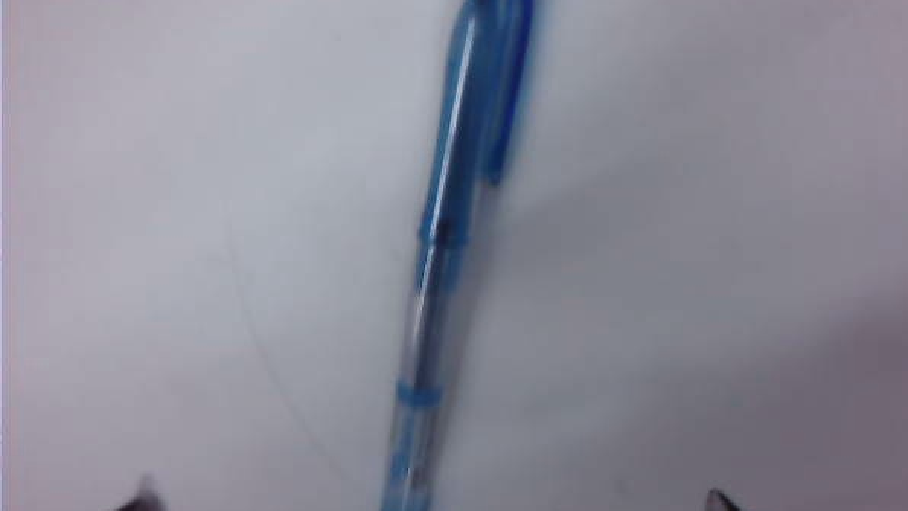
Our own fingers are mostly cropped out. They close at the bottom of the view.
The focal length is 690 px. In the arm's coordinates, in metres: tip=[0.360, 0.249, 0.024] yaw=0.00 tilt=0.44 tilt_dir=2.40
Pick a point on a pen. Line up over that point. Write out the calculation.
Pen: pixel (485, 57)
Where the gripper would land: (556, 330)
Offset right in the image ≈ -0.014 m
Offset up in the image ≈ 0.060 m
Image right, in the arm's axes = (cos(yaw), sin(yaw)) = (cos(0.00), sin(0.00)) = (1.000, 0.000)
Image up, in the arm's axes = (-sin(yaw), cos(yaw)) = (0.000, 1.000)
Move = offset right × image right + offset up × image up = -0.014 × (1.000, 0.000) + 0.060 × (0.000, 1.000) = (-0.014, 0.060) m
Target = tip + move = (0.360, 0.249) + (-0.014, 0.060) = (0.346, 0.309) m
Length of the move = √((-0.014)² + 0.060²) = 0.062 m
Lined up already (within 0.02 m)? 0.062 ≥ 0.02, so no
